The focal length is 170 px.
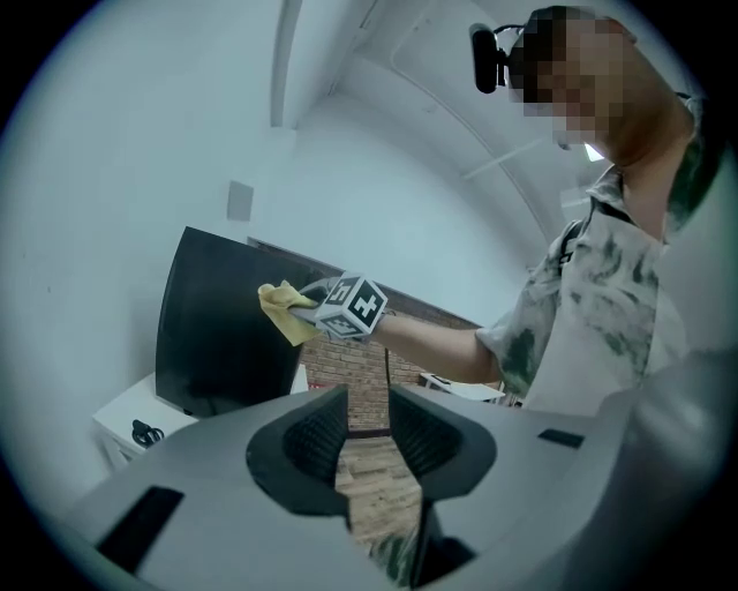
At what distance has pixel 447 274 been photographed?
1776mm

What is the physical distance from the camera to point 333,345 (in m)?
1.400

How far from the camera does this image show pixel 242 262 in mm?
370

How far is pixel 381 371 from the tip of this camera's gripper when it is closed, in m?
1.629

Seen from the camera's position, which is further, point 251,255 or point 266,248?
point 266,248

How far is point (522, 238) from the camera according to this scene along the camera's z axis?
2.740m

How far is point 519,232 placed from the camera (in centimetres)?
261.5

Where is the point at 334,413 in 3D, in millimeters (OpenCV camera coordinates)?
(-20, 71, 92)

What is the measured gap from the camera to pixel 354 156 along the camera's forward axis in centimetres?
129.4

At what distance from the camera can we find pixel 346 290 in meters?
0.245

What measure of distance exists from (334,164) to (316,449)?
1.650m

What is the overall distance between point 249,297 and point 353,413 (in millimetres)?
1581

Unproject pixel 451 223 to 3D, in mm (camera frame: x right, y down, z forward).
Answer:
(956, -838, 1816)

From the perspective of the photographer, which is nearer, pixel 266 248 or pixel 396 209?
pixel 266 248

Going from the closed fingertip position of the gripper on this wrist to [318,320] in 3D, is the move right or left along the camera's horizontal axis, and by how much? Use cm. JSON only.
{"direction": "left", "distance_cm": 8.3}

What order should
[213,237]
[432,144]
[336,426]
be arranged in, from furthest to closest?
1. [432,144]
2. [213,237]
3. [336,426]

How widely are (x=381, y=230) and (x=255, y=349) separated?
4.228 feet

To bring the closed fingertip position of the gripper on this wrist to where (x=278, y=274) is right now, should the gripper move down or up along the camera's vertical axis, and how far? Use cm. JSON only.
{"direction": "up", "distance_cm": 10.8}

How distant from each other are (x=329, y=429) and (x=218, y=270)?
452 mm

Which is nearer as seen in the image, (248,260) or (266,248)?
(248,260)

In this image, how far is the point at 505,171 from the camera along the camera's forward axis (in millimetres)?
1618

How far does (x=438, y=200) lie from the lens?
1.735 m

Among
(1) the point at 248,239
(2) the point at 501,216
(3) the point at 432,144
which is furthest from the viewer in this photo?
(2) the point at 501,216

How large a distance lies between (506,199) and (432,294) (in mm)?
2126

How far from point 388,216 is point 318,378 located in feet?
4.920

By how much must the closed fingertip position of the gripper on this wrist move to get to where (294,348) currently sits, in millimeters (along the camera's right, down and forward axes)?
(-201, 83, 316)

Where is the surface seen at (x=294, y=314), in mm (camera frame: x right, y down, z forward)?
(-150, 38, 336)
